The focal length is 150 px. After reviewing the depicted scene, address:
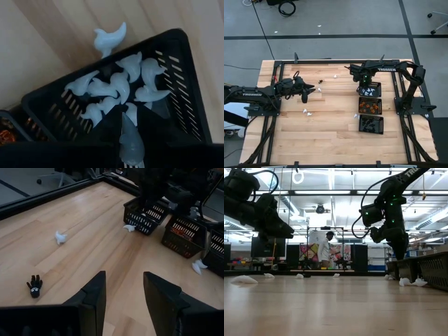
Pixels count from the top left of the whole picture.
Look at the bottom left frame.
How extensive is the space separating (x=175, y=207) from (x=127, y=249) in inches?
14.33

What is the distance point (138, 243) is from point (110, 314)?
211 millimetres

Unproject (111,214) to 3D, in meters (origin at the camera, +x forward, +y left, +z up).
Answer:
(0.459, 0.002, 0.114)

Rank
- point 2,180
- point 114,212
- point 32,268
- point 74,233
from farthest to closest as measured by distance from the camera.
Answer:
1. point 2,180
2. point 114,212
3. point 74,233
4. point 32,268

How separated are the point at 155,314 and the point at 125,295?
0.599 feet

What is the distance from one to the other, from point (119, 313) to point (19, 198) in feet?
7.012

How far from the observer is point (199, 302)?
0.065 metres

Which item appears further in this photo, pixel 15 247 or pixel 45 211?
pixel 45 211

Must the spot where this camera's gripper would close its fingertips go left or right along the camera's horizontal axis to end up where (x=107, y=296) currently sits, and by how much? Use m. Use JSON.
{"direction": "left", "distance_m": 0.022}

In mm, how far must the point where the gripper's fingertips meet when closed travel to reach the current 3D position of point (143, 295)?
181

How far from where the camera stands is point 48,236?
316 mm

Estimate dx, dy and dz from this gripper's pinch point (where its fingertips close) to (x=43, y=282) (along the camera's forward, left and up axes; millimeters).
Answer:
(131, 121, -27)

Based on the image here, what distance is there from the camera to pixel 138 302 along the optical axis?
0.261 metres

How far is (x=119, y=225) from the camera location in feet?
1.409

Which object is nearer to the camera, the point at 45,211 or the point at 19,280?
the point at 19,280

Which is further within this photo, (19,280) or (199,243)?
(199,243)

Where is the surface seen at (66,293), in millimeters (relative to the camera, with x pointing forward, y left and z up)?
(236, 70, -64)

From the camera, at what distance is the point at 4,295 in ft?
0.688

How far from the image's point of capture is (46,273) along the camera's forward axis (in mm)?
252

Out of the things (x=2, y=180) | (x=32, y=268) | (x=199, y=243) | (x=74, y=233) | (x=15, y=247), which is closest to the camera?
(x=32, y=268)

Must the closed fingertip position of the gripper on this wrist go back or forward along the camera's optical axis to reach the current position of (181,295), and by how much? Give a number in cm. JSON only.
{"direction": "back", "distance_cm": 3.8}

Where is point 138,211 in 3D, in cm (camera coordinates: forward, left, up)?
(51.5, -9.0, 13.8)

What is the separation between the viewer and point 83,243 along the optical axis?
329mm

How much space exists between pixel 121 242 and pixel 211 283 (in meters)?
0.241

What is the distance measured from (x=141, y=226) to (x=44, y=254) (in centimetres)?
25.8

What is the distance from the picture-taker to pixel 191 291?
0.315 metres

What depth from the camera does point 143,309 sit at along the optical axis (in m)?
0.253
